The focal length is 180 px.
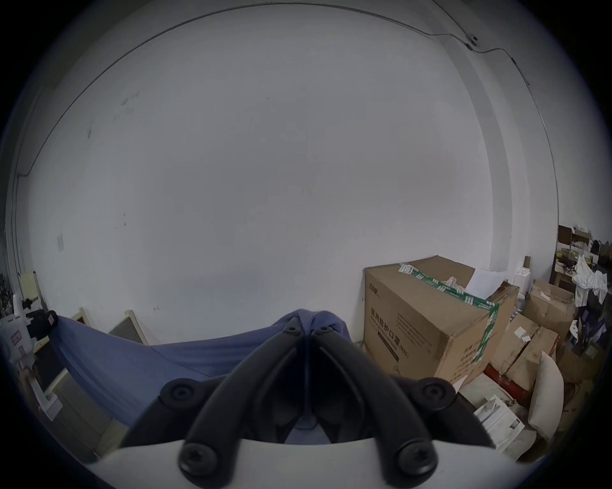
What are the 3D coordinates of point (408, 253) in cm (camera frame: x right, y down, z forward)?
(58.7, 5.0, 92.8)

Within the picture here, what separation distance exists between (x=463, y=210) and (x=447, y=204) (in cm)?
19.4

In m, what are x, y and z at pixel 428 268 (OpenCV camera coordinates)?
(0.640, 0.124, 0.802)

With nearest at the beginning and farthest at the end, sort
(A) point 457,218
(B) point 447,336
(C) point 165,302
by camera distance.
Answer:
(B) point 447,336 < (C) point 165,302 < (A) point 457,218

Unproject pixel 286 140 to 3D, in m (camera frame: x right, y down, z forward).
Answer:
(-0.092, -0.487, 0.752)

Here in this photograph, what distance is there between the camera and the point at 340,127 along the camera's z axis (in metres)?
0.764

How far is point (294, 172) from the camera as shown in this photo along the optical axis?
78.6 centimetres

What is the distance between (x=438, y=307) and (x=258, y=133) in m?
1.018

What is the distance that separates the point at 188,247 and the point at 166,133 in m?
0.644

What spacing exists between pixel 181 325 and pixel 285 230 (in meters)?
0.857

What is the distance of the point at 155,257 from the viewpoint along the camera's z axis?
765mm

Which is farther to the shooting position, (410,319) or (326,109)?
(326,109)

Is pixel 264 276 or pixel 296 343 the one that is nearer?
pixel 296 343

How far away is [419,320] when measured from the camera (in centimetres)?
48.0

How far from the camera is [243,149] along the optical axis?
737mm

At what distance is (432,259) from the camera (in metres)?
0.920

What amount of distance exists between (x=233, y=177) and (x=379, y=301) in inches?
35.25

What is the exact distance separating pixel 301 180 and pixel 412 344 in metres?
0.816

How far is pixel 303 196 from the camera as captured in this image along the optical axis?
0.812 metres

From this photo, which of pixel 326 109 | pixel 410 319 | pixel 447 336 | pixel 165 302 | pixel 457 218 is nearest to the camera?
pixel 447 336

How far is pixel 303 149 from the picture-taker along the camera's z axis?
76.9 cm

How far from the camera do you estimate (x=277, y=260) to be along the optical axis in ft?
2.798
